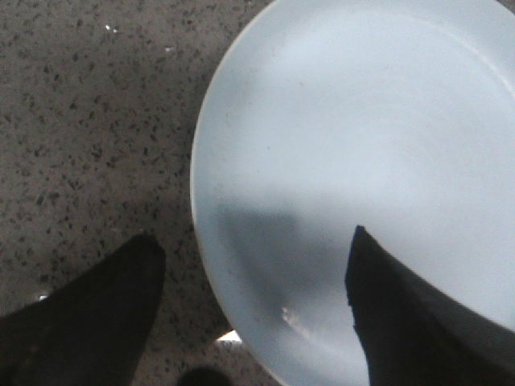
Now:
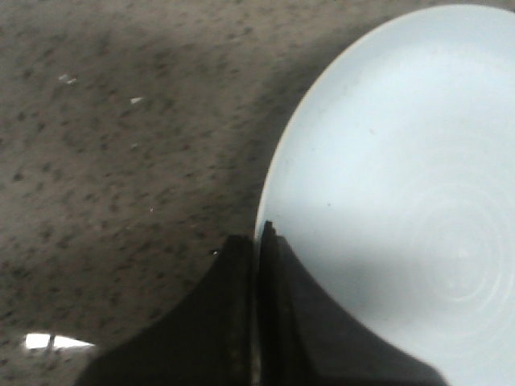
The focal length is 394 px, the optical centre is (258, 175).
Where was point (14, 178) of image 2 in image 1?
[73, 106]
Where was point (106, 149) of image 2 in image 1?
[148, 88]
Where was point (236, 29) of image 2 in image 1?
out of view
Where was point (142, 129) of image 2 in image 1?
[178, 73]
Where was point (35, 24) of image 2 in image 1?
out of view
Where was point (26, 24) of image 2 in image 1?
out of view
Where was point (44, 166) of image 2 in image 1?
[97, 98]
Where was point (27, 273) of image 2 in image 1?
[81, 183]
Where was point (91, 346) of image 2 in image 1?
hidden
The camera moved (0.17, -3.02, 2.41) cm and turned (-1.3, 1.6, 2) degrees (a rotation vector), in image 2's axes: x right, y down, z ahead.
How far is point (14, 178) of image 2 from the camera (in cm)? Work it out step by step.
Same point in image 1: (73, 106)
Lens distortion: small
Without the rotation = (73, 106) rotated by (1.3, -1.6, -2) degrees = (56, 103)
Shift in y = 103 - 178 = -75 px
Pixels from centre = 103 - 175 = -72 px
Depth = (focal length * move down - pixels from centre * move ahead) / shift = (394 * (-3.02) - (-72) * 2.41) / (-75) = (-1189.88 - (-173.52)) / (-75) = -1016.36 / (-75) = 13.6 cm
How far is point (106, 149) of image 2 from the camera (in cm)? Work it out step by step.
Same point in image 1: (148, 88)
Lens distortion: small
Without the rotation = (148, 88) rotated by (1.3, -1.6, -2) degrees = (132, 82)
Shift in y = 82 - 149 = -67 px
Pixels from centre = 82 - 175 = -93 px
Depth = (focal length * move down - pixels from centre * move ahead) / shift = (394 * (-3.02) - (-93) * 2.41) / (-67) = (-1189.88 - (-224.13)) / (-67) = -965.75 / (-67) = 14.4 cm
